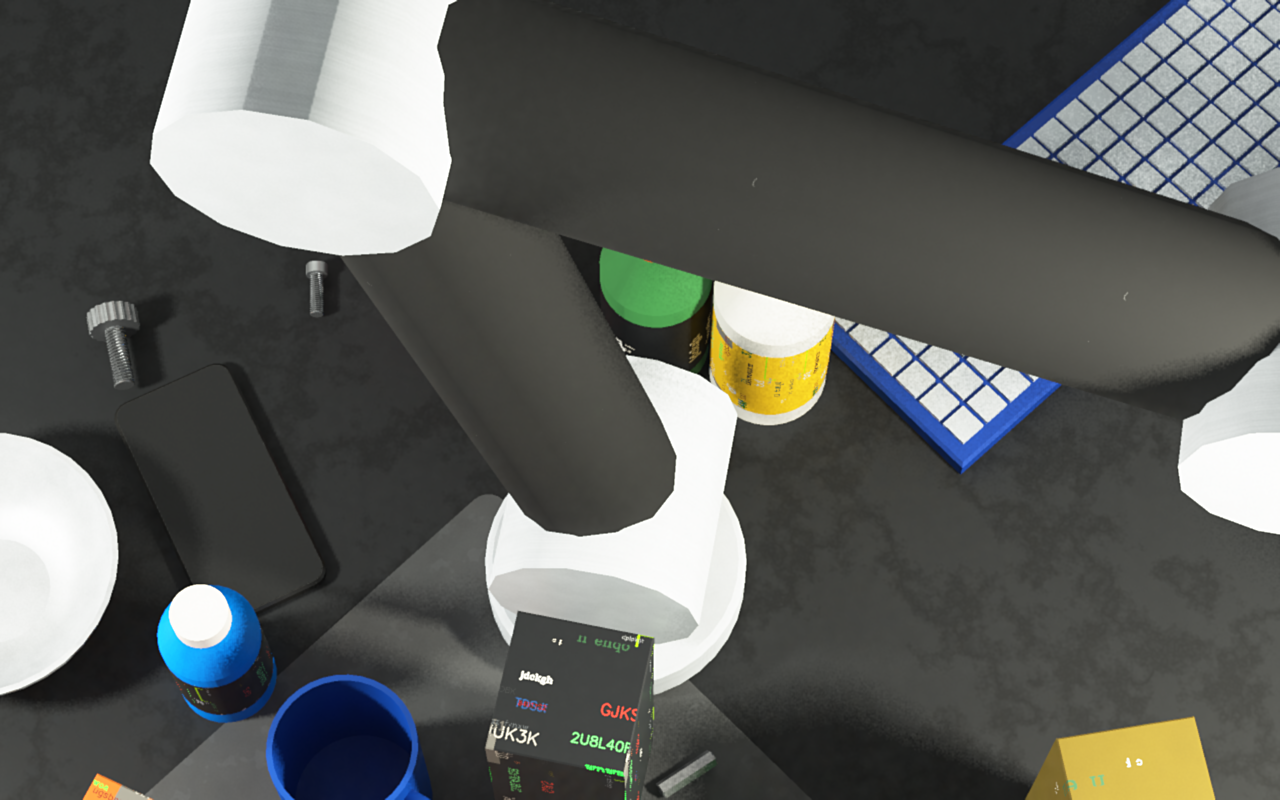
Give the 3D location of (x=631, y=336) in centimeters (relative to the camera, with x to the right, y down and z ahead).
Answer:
(-0.5, -3.5, 150.0)

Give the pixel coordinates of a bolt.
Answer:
[316,285]

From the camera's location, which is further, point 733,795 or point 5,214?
point 5,214

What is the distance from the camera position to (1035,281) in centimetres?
103.8

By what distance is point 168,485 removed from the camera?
5.029ft

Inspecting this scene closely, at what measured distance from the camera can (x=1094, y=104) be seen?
1.618 m

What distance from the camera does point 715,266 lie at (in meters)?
1.037

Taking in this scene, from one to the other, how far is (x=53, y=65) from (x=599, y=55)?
0.729m

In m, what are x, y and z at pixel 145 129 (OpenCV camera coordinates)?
(-0.296, -0.162, 1.631)

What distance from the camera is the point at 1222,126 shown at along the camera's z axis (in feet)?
5.291

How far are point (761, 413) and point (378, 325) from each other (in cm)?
23.0

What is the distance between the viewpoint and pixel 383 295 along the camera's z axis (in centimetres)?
112.3

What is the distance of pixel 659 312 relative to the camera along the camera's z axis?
4.813 feet

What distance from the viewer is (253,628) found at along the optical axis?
1.424 m

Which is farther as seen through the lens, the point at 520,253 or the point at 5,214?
the point at 5,214

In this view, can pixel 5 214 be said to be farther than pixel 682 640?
Yes

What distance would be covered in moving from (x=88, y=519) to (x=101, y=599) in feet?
0.169

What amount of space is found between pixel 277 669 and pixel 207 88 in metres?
0.596
